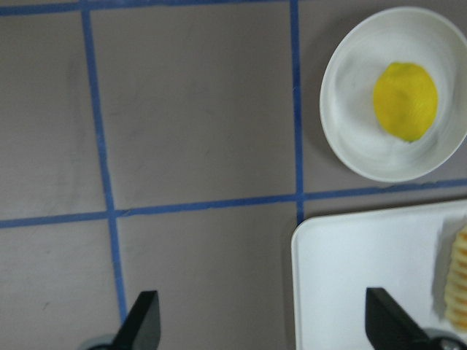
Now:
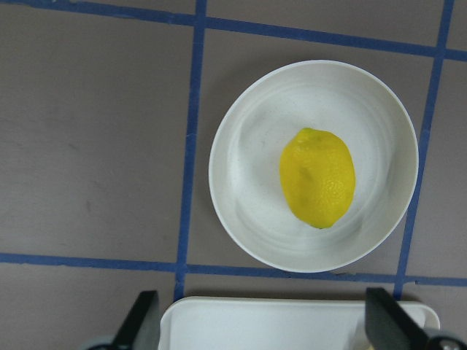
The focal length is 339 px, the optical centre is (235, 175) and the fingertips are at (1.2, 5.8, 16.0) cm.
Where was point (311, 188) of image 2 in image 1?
[408, 105]
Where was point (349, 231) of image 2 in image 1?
[429, 145]
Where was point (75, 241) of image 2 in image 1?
[218, 187]
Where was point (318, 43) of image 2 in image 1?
out of view
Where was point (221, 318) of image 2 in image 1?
[336, 232]
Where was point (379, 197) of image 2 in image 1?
[448, 114]
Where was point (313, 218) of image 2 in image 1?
[409, 131]
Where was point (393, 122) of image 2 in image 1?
[453, 51]
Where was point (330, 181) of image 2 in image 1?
[421, 97]
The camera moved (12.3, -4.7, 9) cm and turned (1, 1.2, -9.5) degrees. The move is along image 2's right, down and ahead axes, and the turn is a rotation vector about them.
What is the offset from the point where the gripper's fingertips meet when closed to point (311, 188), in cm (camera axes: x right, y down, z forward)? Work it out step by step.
In image 1: (408, 105)
Lens distortion: small
With the camera's turn undone = (408, 105) rotated by (-1, -1.2, 9.5) degrees = (407, 140)
Parallax in x = 407 − 311 = 96 px
Pixels from centre = 407 − 235 = 172 px
Depth = (focal length × move right − pixels from centre × move ahead) / parallax = (339 × 12.3 − 172 × 9) / 96 = (4169.7 − 1548) / 96 = 2621.7 / 96 = 27.3 cm
Right of the camera = (x − centre x) × depth / focal length = (311 − 235) × 27.3 / 339 = 6.1 cm
Down from the camera = (y − centre y) × depth / focal length = (188 − 175) × 27.3 / 339 = 1.0 cm
Offset = (right, down, depth) − fingertips = (6.1, 1.0, 27.3) − (1.2, 5.8, 16.0) = (4.9, -4.8, 11.3) cm
Between the fingers? no
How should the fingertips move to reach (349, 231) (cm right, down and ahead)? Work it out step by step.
In image 1: (429, 145)
Lens distortion: small
With the camera's turn undone = (429, 145) rotated by (-1, -1.2, 9.5) degrees = (421, 183)
Parallax in x = 421 − 349 = 72 px
Pixels from centre = 421 − 235 = 186 px
Depth = (focal length × move right − pixels from centre × move ahead) / parallax = (339 × 12.3 − 186 × 9) / 72 = (4169.7 − 1674) / 72 = 2495.7 / 72 = 34.7 cm
Right of the camera = (x − centre x) × depth / focal length = (349 − 235) × 34.7 / 339 = 11.7 cm
Down from the camera = (y − centre y) × depth / focal length = (231 − 175) × 34.7 / 339 = 5.7 cm
Offset = (right, down, depth) − fingertips = (11.7, 5.7, 34.7) − (1.2, 5.8, 16.0) = (10.5, -0.1, 18.7) cm
Between the fingers? no
